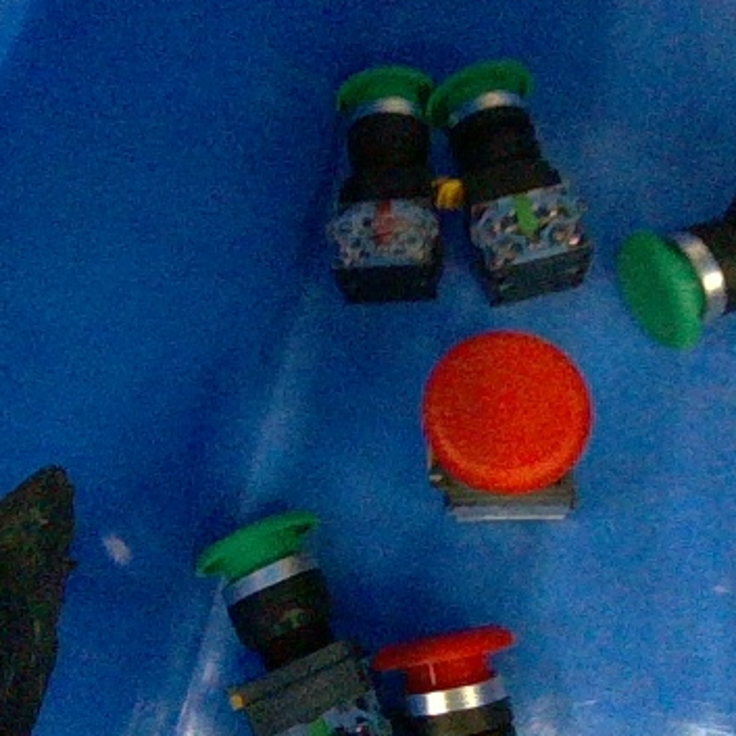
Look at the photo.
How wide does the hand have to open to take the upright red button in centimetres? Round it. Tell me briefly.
About 4 cm across.
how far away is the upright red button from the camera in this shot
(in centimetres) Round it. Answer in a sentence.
It's 20 cm away.
